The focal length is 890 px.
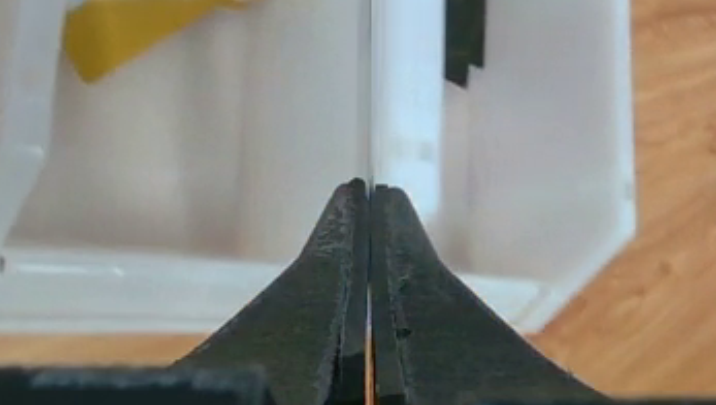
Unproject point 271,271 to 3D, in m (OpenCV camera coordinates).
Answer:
(-0.026, 0.020, 0.272)

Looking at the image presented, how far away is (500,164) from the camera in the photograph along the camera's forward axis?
0.38m

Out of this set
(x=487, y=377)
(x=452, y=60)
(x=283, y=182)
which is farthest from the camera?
(x=452, y=60)

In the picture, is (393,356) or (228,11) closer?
(393,356)

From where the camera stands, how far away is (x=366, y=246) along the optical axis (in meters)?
0.12

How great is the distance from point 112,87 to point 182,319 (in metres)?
0.08

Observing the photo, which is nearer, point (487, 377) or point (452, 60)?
point (487, 377)

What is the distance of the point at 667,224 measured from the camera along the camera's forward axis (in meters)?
0.51

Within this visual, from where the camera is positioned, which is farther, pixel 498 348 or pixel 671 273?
pixel 671 273

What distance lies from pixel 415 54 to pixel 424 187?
40mm

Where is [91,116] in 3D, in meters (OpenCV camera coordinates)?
(-0.084, -0.027, 0.282)

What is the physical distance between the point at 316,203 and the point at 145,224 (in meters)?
0.06

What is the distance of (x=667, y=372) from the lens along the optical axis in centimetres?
49.7

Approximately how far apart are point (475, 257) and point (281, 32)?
136 millimetres

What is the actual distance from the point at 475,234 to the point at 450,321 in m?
0.30

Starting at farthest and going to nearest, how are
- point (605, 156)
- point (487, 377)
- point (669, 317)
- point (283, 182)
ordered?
point (669, 317) → point (605, 156) → point (283, 182) → point (487, 377)

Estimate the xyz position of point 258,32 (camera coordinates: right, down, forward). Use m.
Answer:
(-0.035, -0.061, 0.314)

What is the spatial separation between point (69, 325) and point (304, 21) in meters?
0.12

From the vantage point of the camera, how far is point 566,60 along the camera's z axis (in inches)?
14.18

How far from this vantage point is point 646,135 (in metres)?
0.50

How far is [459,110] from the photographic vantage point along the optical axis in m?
0.39

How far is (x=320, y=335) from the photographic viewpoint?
0.09m

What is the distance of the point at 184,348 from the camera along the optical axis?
301mm
